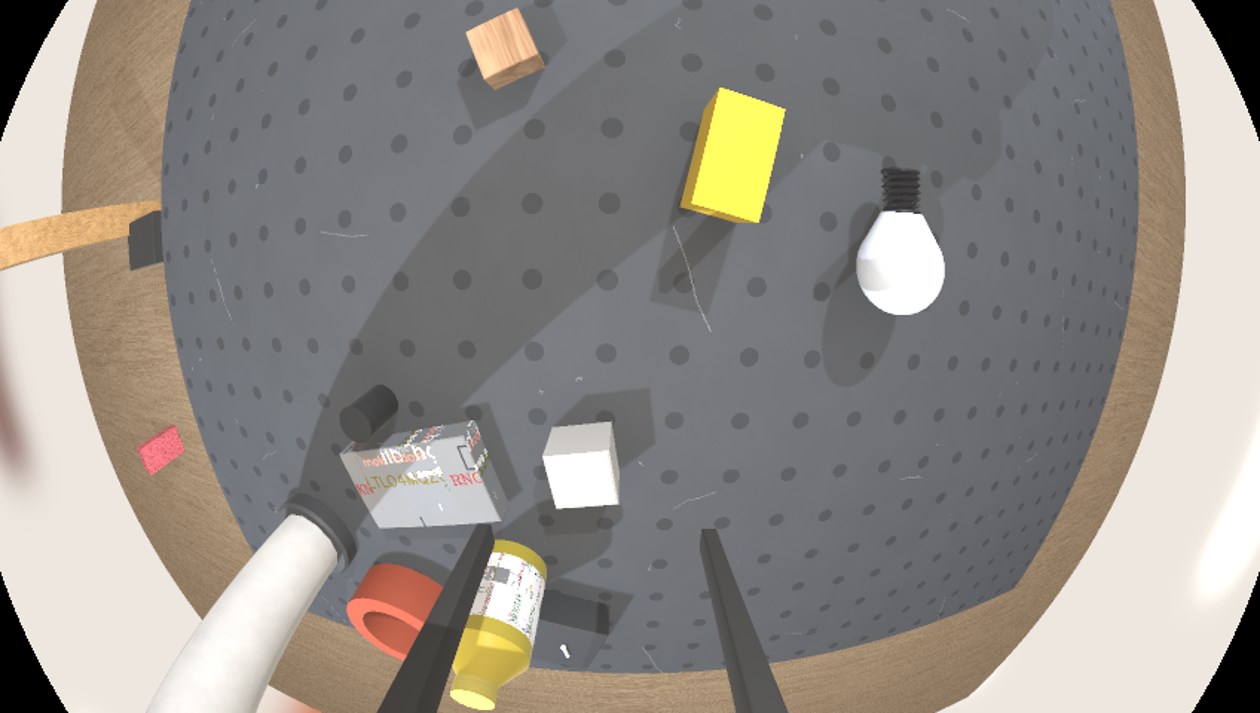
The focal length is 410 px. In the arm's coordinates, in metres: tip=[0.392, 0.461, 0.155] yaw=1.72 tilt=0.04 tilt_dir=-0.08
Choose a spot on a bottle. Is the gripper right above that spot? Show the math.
Bottle: pixel (499, 626)
Going straight down, the gripper lands at: (607, 410)
Error right in the image ≈ -0.070 m
Error up in the image ≈ -0.124 m
Image right, in the arm's axes = (cos(yaw), sin(yaw)) = (cos(1.72), sin(1.72)) = (-0.149, 0.989)
Image up, in the arm's axes = (-sin(yaw), cos(yaw)) = (-0.989, -0.149)
Move = error right × image right + error up × image up = -0.070 × (-0.149, 0.989) + (-0.124) × (-0.989, -0.149) = (0.133, -0.051) m
Goal = tip + move = (0.392, 0.461) + (0.133, -0.051) = (0.525, 0.410) m
Length of the move = √(0.133² + (-0.051)²) = 0.142 m
Lined up (within 0.02 m)? 0.142 ≥ 0.02, so no
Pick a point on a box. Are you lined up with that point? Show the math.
Box: pixel (427, 477)
Going straight down, the gripper lands at: (607, 410)
Error right in the image ≈ -0.125 m
Error up in the image ≈ -0.045 m
Image right, in the arm's axes = (cos(yaw), sin(yaw)) = (cos(1.72), sin(1.72)) = (-0.149, 0.989)
Image up, in the arm's axes = (-sin(yaw), cos(yaw)) = (-0.989, -0.149)
Move = error right × image right + error up × image up = -0.125 × (-0.149, 0.989) + (-0.045) × (-0.989, -0.149) = (0.063, -0.117) m
Goal = tip + move = (0.392, 0.461) + (0.063, -0.117) = (0.455, 0.344) m
Length of the move = √(0.063² + (-0.117)²) = 0.133 m
Lined up (within 0.02 m)? 0.133 ≥ 0.02, so no
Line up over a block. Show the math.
Block: pixel (733, 158)
Going straight down, the gripper lands at: (607, 410)
Error right in the image ≈ 0.061 m
Error up in the image ≈ 0.151 m
Image right, in the arm's axes = (cos(yaw), sin(yaw)) = (cos(1.72), sin(1.72)) = (-0.149, 0.989)
Image up, in the arm's axes = (-sin(yaw), cos(yaw)) = (-0.989, -0.149)
Move = error right × image right + error up × image up = 0.061 × (-0.149, 0.989) + 0.151 × (-0.989, -0.149) = (-0.158, 0.038) m
Goal = tip + move = (0.392, 0.461) + (-0.158, 0.038) = (0.234, 0.499) m
Length of the move = √((-0.158)² + 0.038²) = 0.163 m
Already lined up (within 0.02 m)? 0.163 ≥ 0.02, so no
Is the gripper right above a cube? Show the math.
Cube: pixel (583, 465)
Going straight down, the gripper lands at: (607, 410)
Error right in the image ≈ -0.013 m
Error up in the image ≈ -0.017 m
Image right, in the arm's axes = (cos(yaw), sin(yaw)) = (cos(1.72), sin(1.72)) = (-0.149, 0.989)
Image up, in the arm's axes = (-sin(yaw), cos(yaw)) = (-0.989, -0.149)
Move = error right × image right + error up × image up = -0.013 × (-0.149, 0.989) + (-0.017) × (-0.989, -0.149) = (0.019, -0.010) m
Goal = tip + move = (0.392, 0.461) + (0.019, -0.010) = (0.411, 0.451) m
Length of the move = √(0.019² + (-0.010)²) = 0.021 m
Lined up (within 0.02 m)? 0.021 ≥ 0.02, so no
